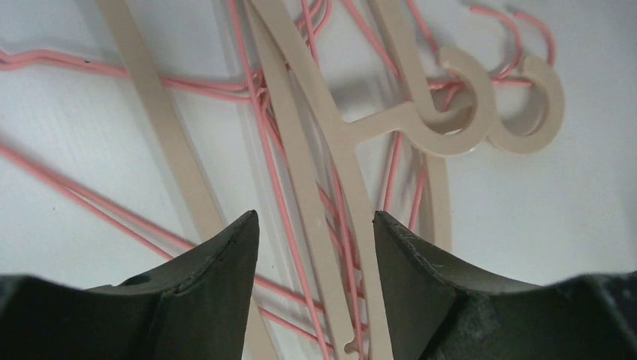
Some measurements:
1. Would the surface at <538, 39> be farther from the viewpoint than the surface at <84, 196>? True or false?
true
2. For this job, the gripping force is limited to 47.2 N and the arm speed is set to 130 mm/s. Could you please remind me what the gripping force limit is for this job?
The gripping force limit is 47.2 N.
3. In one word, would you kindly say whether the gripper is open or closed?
Open
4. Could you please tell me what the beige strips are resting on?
They are resting on a pale, plain surface.
5. What depth does the camera see the surface at <152, 206> at in cm?
22.2 cm
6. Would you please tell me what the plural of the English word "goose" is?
The plural of "goose" is "geese".
7. I'm trying to tell which is farther from the camera, the surface at <306, 193> or the spot located at <586, 225>.
the spot located at <586, 225>
8. What depth would a depth sensor at the camera report for the surface at <535, 84> in cm?
26.5 cm
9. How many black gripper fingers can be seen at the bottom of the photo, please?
There are two black gripper fingers.
